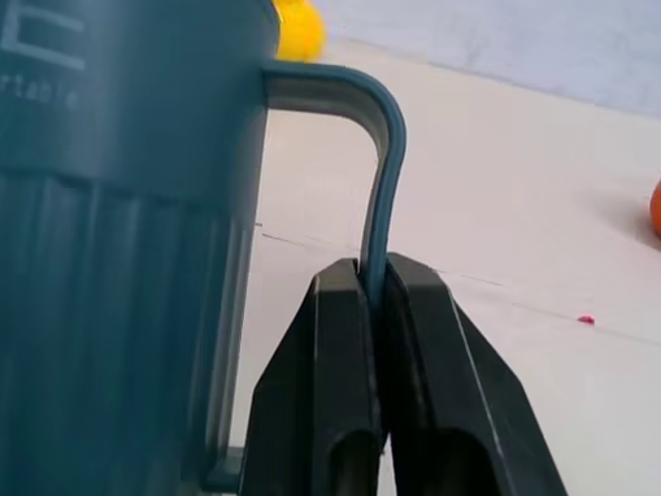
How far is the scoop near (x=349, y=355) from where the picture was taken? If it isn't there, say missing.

missing

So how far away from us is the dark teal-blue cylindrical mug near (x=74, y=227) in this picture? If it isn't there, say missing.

I'd estimate 7 cm.

